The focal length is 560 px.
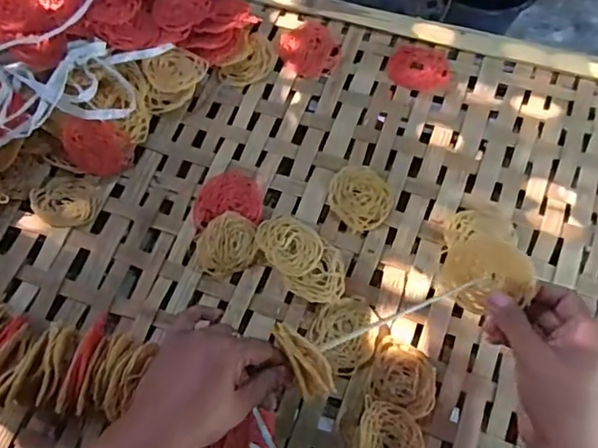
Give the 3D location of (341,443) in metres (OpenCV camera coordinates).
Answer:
(0.035, 0.187, 0.483)

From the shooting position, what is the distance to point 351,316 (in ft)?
1.725

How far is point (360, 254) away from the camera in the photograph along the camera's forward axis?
554 millimetres

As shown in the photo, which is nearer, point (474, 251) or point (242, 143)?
point (474, 251)

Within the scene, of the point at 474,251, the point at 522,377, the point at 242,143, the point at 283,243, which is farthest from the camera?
the point at 242,143

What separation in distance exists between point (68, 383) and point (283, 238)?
0.767 ft

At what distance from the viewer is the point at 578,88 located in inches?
25.59

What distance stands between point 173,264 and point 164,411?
18.8 centimetres

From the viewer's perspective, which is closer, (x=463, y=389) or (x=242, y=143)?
(x=463, y=389)

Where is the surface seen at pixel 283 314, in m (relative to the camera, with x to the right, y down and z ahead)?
(-0.016, 0.085, 0.526)

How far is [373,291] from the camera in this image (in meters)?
0.540

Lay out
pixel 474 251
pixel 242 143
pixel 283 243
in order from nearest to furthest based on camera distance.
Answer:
pixel 474 251, pixel 283 243, pixel 242 143

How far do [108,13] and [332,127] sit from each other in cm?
27.9

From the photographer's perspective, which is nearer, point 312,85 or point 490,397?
point 490,397

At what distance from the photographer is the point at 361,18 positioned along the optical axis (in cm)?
67.9

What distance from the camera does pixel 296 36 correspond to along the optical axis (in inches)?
25.85

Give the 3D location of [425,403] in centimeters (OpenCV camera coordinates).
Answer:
(10.7, 15.4, 49.6)

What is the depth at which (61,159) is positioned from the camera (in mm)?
573

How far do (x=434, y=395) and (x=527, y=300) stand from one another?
11.7 centimetres

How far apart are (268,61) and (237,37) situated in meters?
0.044

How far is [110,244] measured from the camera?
1.793 ft

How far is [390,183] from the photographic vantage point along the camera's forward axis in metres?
0.584

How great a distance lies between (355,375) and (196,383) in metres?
0.170
